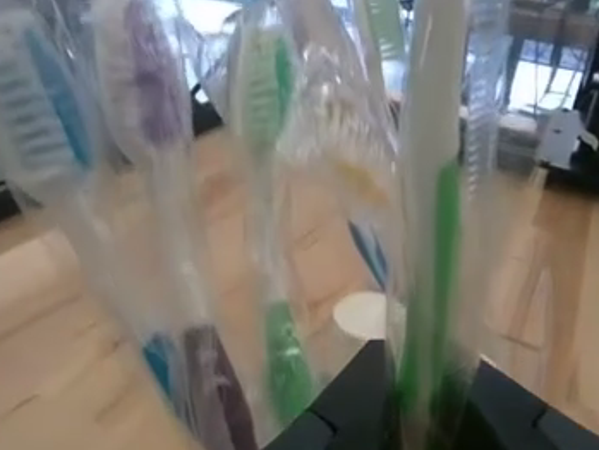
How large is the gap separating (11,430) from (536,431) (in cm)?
23.5

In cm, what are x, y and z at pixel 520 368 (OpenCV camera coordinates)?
(11.6, 7.5, 27.7)

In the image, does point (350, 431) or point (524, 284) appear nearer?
point (350, 431)

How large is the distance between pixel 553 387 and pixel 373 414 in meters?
0.236

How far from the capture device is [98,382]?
26.1cm

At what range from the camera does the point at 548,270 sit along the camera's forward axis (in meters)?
0.363

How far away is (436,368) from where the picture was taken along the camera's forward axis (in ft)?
0.267

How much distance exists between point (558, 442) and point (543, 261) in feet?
1.123

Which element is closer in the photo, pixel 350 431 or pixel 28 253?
pixel 350 431

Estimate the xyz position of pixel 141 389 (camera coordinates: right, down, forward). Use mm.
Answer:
(-72, 75, 259)

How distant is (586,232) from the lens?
0.415m

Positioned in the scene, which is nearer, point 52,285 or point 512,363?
point 512,363

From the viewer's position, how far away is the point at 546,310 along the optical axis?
323 millimetres

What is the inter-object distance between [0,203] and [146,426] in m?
0.220

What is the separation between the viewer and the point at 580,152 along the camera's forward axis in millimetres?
491

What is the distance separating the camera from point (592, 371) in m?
0.276

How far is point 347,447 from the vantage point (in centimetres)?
6.2
